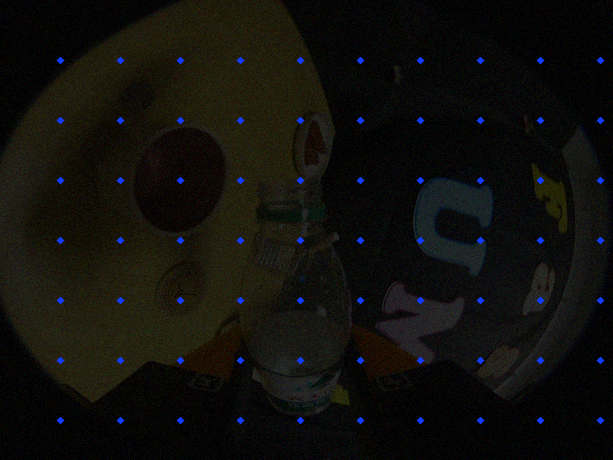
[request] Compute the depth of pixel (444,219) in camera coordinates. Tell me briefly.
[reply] 569 millimeters or so.
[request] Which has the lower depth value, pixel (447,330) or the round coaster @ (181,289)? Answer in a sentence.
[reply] The round coaster @ (181,289) is nearer.
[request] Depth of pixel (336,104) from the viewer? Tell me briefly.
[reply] Maybe 784 millimeters.
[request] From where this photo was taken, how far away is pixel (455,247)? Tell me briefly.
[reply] Roughly 541 millimeters.
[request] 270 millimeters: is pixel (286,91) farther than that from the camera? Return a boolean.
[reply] true
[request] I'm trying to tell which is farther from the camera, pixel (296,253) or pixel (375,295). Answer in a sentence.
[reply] The more distant is pixel (375,295).
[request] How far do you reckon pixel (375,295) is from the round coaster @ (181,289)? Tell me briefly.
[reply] Around 512 millimeters.
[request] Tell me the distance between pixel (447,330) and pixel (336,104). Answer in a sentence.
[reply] The distance is about 1083 millimeters.
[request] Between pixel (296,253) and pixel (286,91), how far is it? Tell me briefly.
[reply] Close to 468 millimeters.
